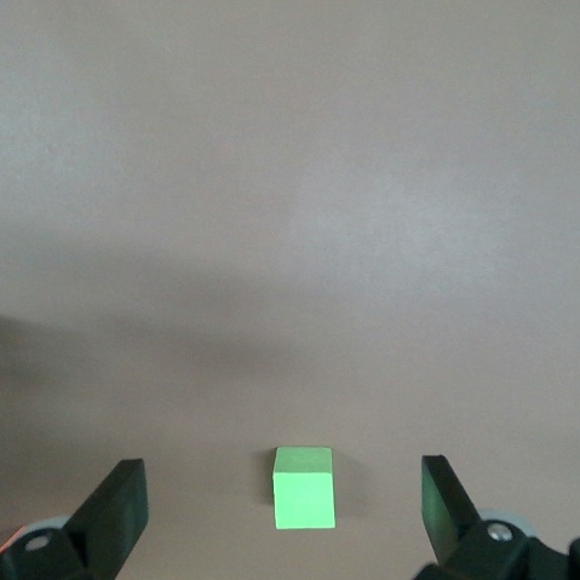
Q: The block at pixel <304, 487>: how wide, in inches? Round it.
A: 2 inches
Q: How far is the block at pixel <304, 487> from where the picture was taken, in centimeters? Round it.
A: 46 centimeters
